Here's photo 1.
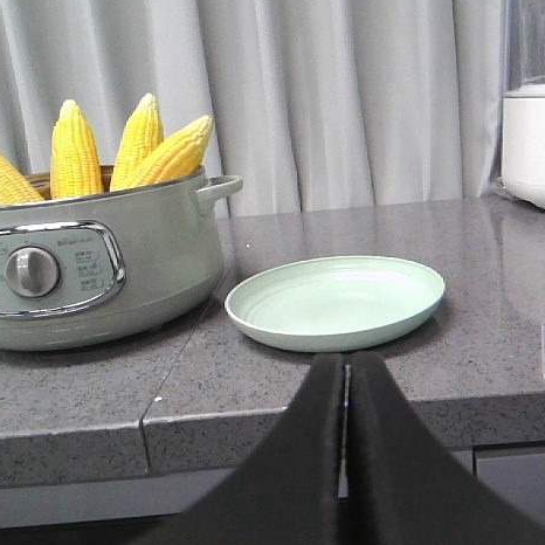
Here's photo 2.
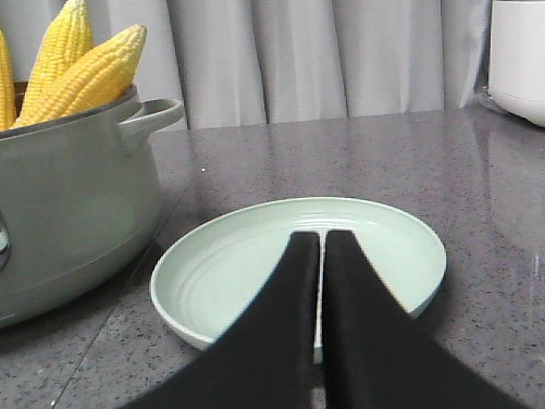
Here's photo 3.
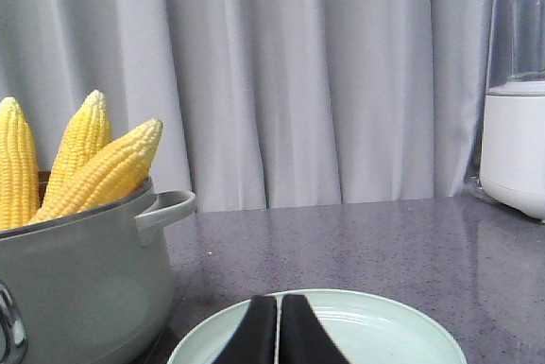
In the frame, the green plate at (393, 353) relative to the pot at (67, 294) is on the right.
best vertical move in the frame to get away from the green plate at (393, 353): up
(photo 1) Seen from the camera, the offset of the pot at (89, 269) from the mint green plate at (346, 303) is 20.3 cm left, 3.5 cm up and 8.7 cm back.
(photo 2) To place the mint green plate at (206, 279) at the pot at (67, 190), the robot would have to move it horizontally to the left in the image.
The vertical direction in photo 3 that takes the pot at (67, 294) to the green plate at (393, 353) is down.
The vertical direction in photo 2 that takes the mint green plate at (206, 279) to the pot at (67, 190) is up.
